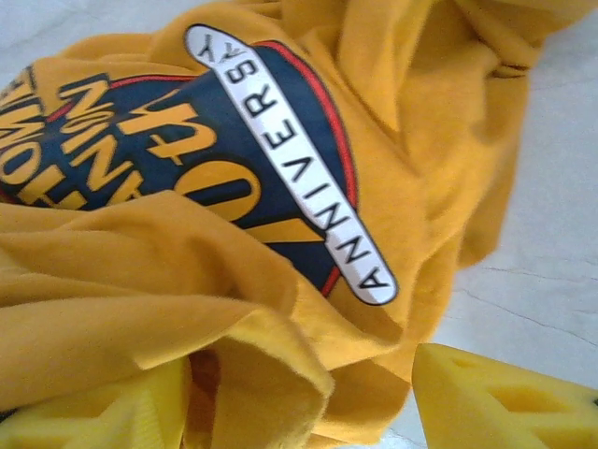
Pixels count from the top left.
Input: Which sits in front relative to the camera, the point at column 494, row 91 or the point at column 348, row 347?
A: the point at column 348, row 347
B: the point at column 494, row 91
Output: A: the point at column 348, row 347
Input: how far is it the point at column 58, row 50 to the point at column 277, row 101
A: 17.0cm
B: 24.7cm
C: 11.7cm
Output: A: 17.0cm
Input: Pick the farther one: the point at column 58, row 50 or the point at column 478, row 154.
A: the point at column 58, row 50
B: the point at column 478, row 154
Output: A: the point at column 58, row 50
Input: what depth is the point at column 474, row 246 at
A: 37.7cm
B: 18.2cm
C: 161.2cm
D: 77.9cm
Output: B: 18.2cm
